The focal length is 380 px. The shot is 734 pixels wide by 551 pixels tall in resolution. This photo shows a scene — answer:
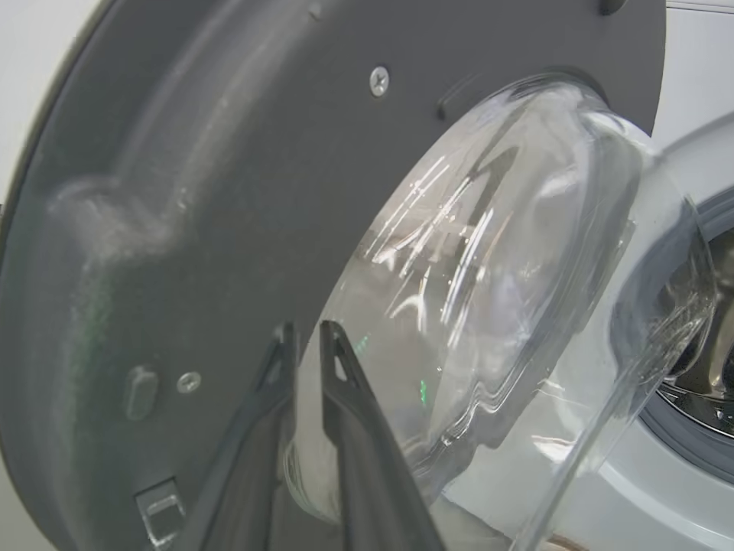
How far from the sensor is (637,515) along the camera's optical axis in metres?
0.457

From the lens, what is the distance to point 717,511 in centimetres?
42.4

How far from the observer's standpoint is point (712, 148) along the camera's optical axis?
0.342m

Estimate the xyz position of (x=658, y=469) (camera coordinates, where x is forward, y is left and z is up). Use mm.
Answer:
(444, -317, -212)

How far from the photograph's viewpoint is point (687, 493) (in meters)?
0.435

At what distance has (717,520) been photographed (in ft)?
1.391

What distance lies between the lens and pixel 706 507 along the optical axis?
429mm

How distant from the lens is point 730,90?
32.3 cm

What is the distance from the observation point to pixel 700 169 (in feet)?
1.151

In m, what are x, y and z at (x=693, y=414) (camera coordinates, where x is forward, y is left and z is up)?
(0.421, -0.333, -0.143)

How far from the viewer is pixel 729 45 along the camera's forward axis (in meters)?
0.321
